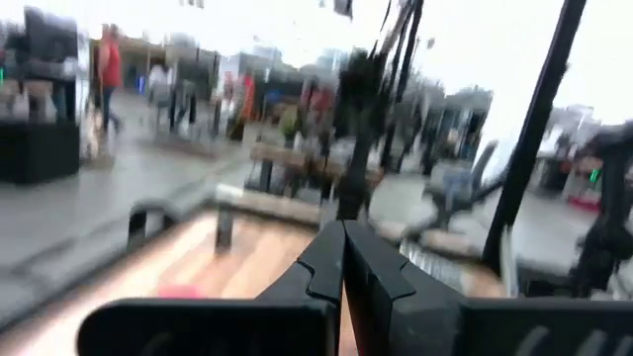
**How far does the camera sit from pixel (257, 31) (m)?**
I'd estimate 4.55 meters.

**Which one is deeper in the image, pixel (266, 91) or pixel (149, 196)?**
Pixel (266, 91) is the more distant one.

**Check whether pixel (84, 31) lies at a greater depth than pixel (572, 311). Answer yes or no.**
Yes

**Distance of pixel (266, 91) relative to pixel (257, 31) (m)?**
Somewhere around 0.84 meters.

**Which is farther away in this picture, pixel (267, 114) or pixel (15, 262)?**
Pixel (267, 114) sits farther back.

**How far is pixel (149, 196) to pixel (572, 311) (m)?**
Approximately 3.63 meters.

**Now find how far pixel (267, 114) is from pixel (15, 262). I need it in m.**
3.47 meters or so.

